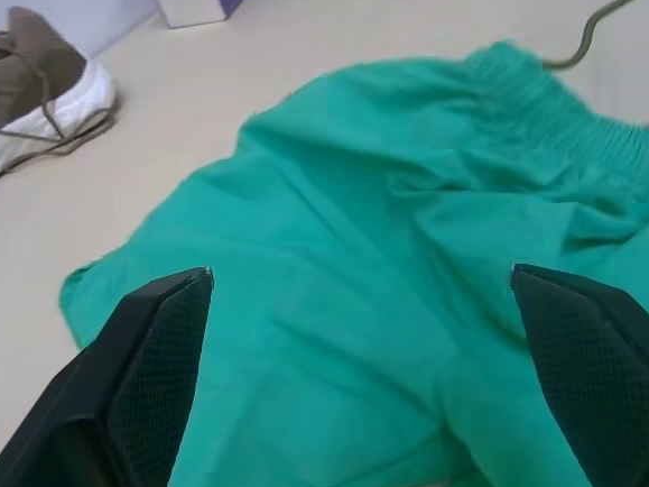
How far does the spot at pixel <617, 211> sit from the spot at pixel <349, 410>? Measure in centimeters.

14.6 cm

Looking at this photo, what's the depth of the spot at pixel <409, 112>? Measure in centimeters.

23.6 cm

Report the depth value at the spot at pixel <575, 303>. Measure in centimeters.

7.8 cm

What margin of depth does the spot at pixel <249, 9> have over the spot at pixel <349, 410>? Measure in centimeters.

36.5 cm

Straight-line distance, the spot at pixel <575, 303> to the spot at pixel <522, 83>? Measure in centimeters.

20.1 cm

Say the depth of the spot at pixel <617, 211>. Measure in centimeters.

19.3 cm

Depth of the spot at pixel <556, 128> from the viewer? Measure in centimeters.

23.0 cm

